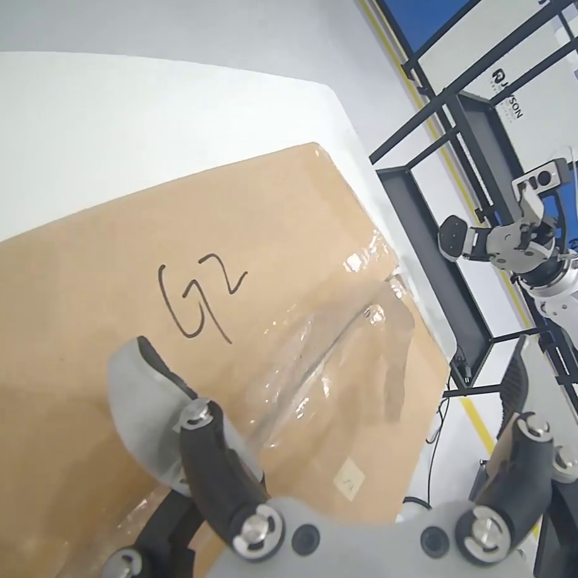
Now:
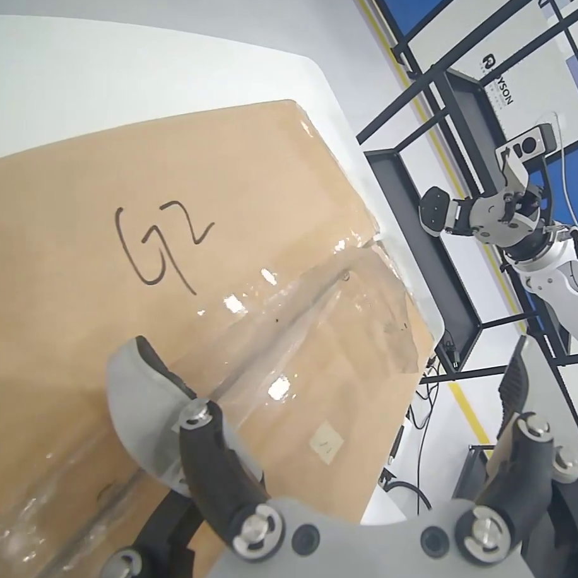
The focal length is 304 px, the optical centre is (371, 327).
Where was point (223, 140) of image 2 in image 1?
[254, 190]
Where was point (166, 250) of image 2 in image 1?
[205, 302]
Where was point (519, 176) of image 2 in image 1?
[534, 209]
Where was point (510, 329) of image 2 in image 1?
hidden
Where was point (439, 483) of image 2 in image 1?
[449, 496]
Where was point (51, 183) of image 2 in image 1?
[99, 245]
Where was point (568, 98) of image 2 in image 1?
out of view
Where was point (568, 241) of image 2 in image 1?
out of view
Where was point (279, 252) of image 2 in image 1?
[305, 293]
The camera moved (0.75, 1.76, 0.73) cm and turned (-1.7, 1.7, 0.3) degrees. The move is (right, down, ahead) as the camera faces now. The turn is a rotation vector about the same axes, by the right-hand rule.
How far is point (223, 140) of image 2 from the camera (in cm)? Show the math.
In image 1: (254, 190)
Lens distortion: too large to triangulate
Depth by eye ≈ 15.6 cm
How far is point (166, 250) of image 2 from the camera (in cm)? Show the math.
In image 1: (205, 302)
Lens distortion: small
With the camera's turn undone = (205, 302) rotated by (1.7, -1.7, -0.3) degrees = (192, 293)
Shift in y = 293 − 250 = 43 px
Pixels from centre = 293 − 327 = -34 px
Depth = (focal length × move down − pixels from centre × move ahead) ÷ shift = (304 × 1.76 − (-34) × 0.73) ÷ 43 = (535.04 − (-24.82)) ÷ 43 = 559.86 ÷ 43 = 13.0 cm
